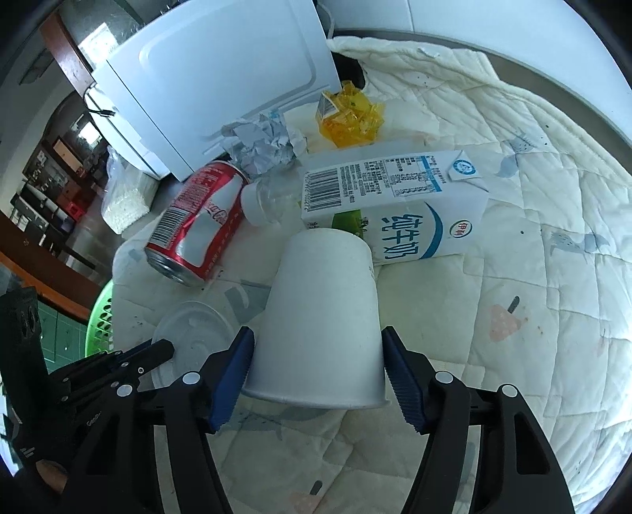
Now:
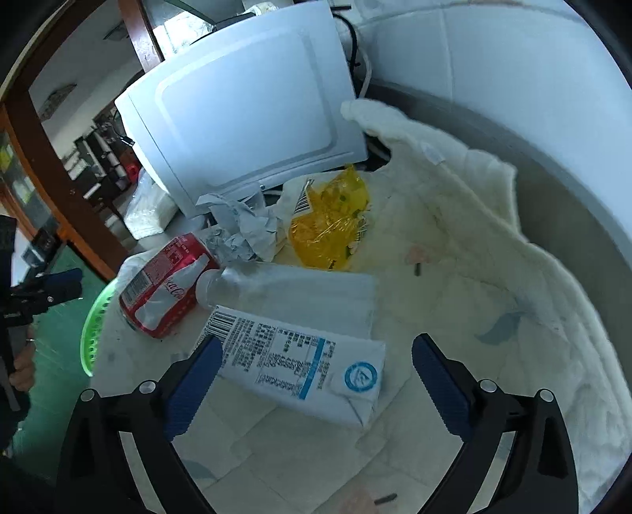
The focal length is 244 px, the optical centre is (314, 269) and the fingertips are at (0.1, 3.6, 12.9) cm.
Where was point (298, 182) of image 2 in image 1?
[293, 112]
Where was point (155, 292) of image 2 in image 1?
[196, 219]
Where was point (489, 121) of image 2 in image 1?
[446, 40]
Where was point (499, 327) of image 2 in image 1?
[506, 166]
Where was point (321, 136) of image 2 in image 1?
[303, 74]
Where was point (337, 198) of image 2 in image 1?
[349, 102]
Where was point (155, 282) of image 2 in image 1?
[193, 210]
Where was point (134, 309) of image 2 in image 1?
[173, 246]
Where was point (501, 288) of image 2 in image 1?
[495, 141]
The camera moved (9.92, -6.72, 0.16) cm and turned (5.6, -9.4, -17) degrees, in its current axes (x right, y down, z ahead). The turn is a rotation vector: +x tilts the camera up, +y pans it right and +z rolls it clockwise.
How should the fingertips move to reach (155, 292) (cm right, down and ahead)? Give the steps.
In image 1: (196, 219)
Lens distortion: too large to triangulate
Depth ~ 19.8 cm
Right of the camera ~ -15.3 cm
Down from the camera ~ 2.2 cm
From the fingertips = (right, down, depth) - fingertips = (-15.3, 2.2, 19.8) - (0.1, 3.6, 12.9) = (-15.4, -1.4, 6.9) cm
Between the fingers? no
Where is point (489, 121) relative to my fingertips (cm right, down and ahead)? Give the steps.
In image 1: (446, 40)
Lens distortion: too large to triangulate
Depth ~ 13.5 cm
Right of the camera ~ 14.6 cm
Down from the camera ~ -12.3 cm
From the fingertips = (right, down, depth) - fingertips = (14.6, -12.3, 13.5) - (0.1, 3.6, 12.9) = (14.5, -15.9, 0.6) cm
Between the fingers? no
